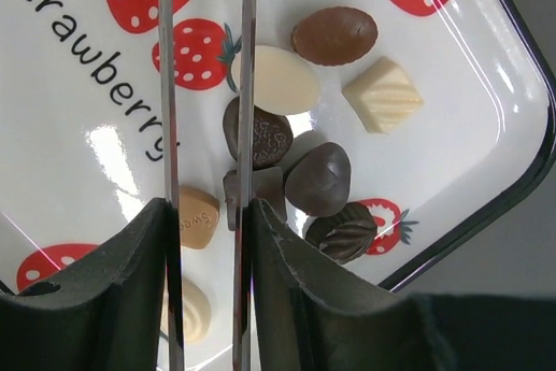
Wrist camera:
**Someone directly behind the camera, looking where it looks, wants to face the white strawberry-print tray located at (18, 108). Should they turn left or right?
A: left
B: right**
A

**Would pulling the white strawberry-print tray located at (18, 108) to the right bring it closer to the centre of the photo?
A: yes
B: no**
A

